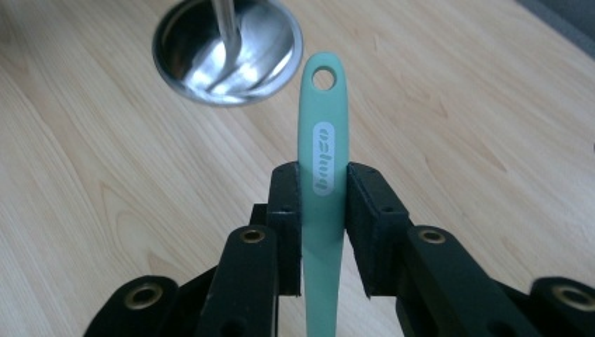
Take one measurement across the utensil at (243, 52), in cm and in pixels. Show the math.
Actual size ≈ 14.4 cm
Edge pixels: (153, 52), (302, 52)
Size in the image = 302 - 153 = 149 px
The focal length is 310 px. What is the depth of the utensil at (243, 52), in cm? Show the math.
Distance = focal length · actual size / size in the image = 310 · 14.4 / 149 = 30.0 cm
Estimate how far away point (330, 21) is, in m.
0.32
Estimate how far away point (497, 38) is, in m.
0.33
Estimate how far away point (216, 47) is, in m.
0.29
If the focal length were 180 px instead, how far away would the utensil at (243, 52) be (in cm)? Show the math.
Distance = focal length · actual size / size in the image = 180 · 14.4 / 149 = 17.4 cm
